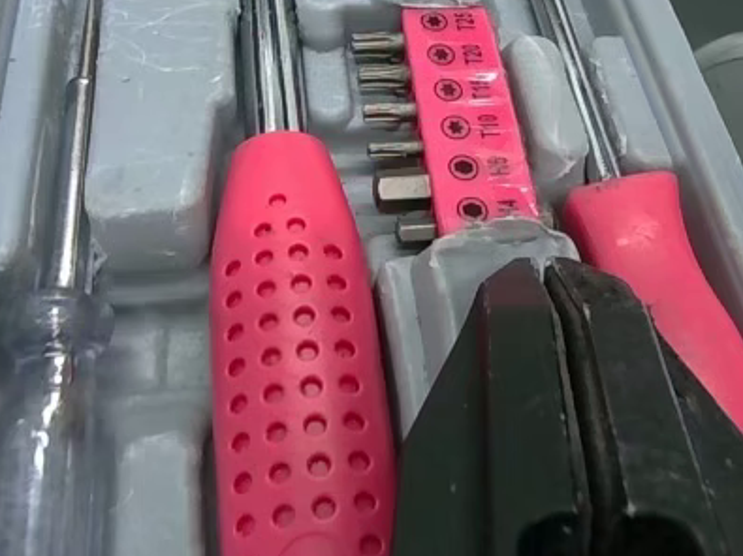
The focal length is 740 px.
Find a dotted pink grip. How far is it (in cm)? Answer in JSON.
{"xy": [301, 432], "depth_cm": 8.7}
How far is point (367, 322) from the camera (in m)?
0.098
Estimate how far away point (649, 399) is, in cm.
6.6
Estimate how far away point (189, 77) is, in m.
0.113
